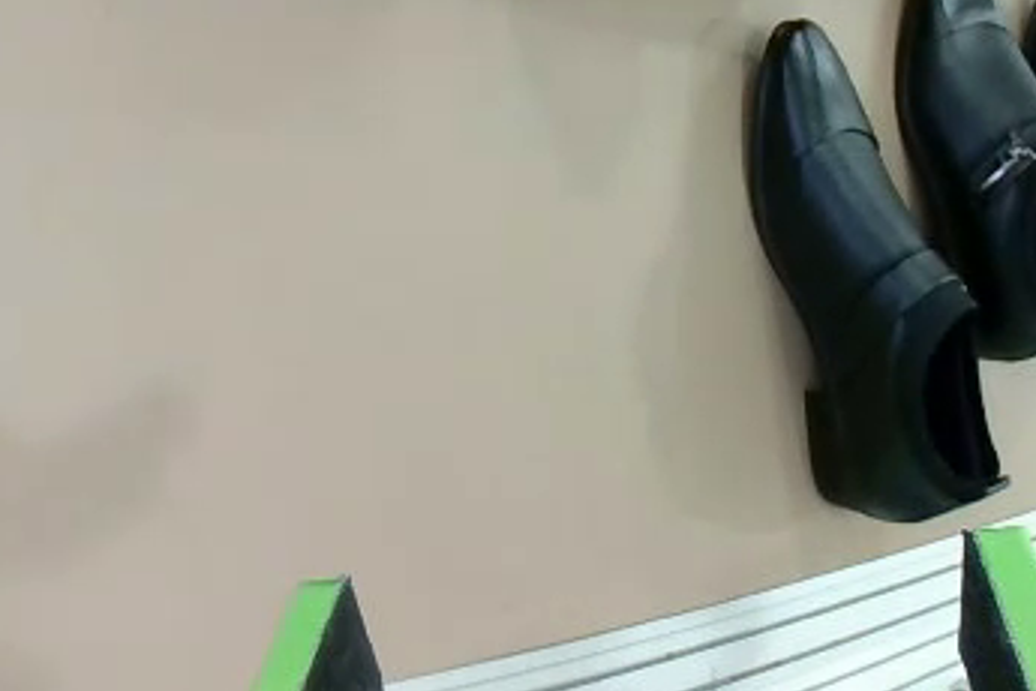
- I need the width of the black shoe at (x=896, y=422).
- 8.0 cm wide.
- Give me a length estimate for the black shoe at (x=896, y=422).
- 26.7 cm, roughly.
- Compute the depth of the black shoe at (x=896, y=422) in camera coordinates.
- Approximately 52.9 cm.
